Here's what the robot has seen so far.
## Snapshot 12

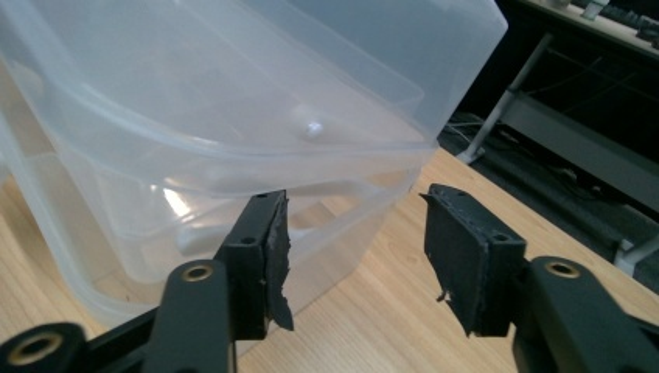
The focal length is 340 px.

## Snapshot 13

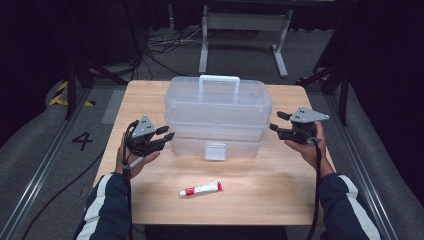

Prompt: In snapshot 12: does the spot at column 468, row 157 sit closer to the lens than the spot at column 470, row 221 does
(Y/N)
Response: N.

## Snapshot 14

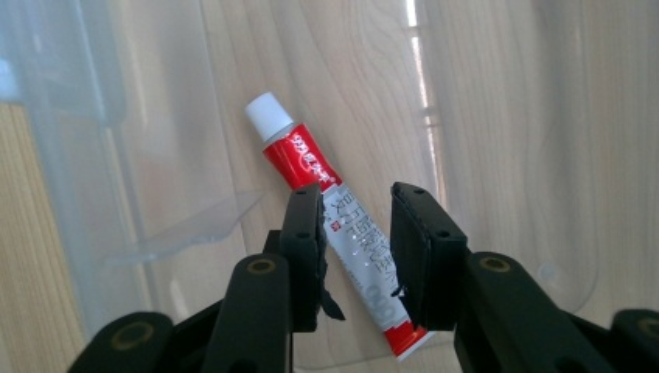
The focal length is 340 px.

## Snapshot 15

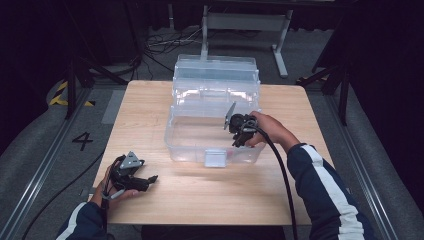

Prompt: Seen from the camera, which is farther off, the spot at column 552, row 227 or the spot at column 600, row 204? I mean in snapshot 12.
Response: The spot at column 600, row 204.

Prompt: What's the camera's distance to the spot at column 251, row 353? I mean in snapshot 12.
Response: 20cm.

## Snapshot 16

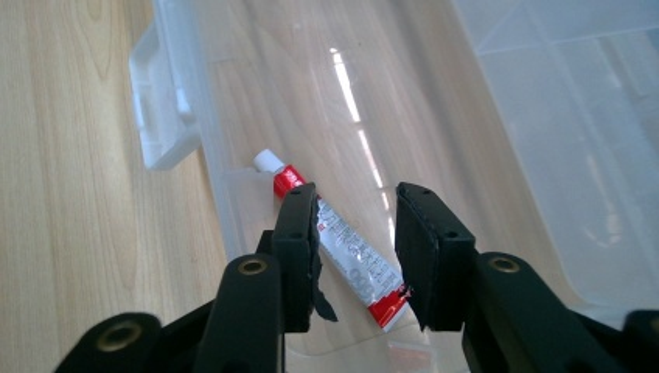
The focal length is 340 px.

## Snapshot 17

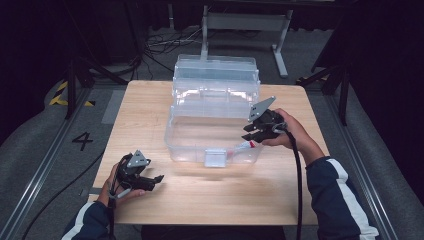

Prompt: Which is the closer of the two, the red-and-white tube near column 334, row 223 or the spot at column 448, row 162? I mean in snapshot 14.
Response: The red-and-white tube near column 334, row 223.

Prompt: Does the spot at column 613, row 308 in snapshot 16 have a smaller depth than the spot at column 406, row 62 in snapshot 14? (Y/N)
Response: N.

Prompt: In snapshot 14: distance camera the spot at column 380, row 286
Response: 15cm.

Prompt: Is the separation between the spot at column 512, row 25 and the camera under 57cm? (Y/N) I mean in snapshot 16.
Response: Y.

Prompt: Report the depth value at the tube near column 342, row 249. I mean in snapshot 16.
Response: 21cm.

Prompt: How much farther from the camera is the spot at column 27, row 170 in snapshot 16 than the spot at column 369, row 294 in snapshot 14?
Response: 6cm.

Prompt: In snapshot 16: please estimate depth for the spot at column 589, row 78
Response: 29cm.

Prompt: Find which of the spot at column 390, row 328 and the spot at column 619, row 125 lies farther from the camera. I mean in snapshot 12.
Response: The spot at column 619, row 125.

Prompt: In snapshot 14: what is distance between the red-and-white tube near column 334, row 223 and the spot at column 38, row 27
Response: 15cm.

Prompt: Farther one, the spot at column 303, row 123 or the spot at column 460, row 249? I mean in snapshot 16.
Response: The spot at column 303, row 123.

